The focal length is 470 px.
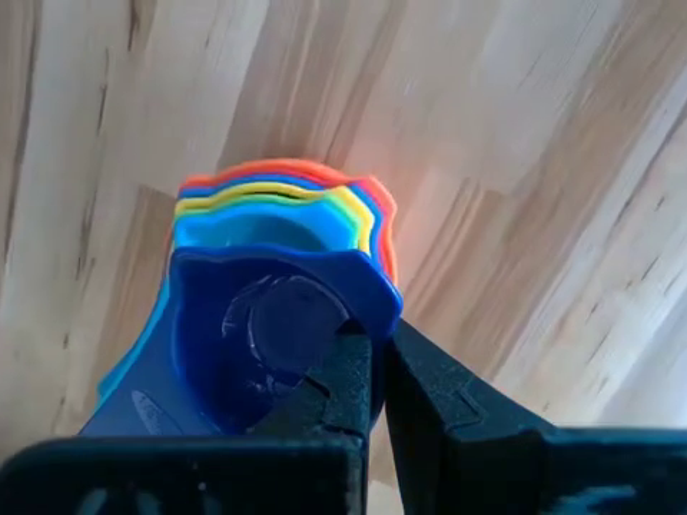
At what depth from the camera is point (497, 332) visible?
0.23 metres

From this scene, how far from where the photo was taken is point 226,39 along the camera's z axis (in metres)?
0.20

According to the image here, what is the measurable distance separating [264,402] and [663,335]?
0.680 ft

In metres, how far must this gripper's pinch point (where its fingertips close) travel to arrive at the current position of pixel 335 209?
0.05

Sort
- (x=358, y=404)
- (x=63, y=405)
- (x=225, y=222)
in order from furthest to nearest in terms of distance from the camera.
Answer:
(x=63, y=405), (x=225, y=222), (x=358, y=404)

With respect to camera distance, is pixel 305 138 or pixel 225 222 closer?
pixel 225 222

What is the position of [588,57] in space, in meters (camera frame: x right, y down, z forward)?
(0.101, -0.082, 0.192)

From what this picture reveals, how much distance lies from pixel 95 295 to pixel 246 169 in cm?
13.2

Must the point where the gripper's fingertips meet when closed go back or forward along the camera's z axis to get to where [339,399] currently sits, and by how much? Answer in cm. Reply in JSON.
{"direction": "back", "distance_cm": 4.3}

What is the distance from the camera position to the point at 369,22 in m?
0.19

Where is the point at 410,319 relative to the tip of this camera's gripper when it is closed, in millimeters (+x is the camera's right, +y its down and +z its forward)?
(25, 12, 121)

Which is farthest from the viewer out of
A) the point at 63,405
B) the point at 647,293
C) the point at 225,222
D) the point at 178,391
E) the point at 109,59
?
the point at 63,405

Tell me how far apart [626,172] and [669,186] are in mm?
20

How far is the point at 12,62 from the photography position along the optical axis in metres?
0.20

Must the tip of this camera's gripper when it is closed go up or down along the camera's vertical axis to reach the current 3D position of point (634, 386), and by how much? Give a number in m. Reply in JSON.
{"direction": "down", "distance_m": 0.047}

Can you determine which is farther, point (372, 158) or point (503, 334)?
point (503, 334)

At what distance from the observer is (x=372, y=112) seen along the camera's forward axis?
0.663 ft

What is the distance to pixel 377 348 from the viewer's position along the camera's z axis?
9.2 centimetres

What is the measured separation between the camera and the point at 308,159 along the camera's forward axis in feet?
0.69

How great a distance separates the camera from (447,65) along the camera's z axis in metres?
0.20

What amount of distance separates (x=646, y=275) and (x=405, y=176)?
0.401ft

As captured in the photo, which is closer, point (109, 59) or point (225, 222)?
point (225, 222)

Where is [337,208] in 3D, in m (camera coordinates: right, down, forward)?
(-0.002, -0.016, 0.146)

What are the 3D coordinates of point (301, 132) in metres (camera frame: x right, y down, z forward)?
(-0.019, -0.056, 0.206)

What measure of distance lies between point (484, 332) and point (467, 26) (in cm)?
13.9

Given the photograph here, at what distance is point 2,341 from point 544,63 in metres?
0.30

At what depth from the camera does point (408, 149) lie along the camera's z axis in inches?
8.11
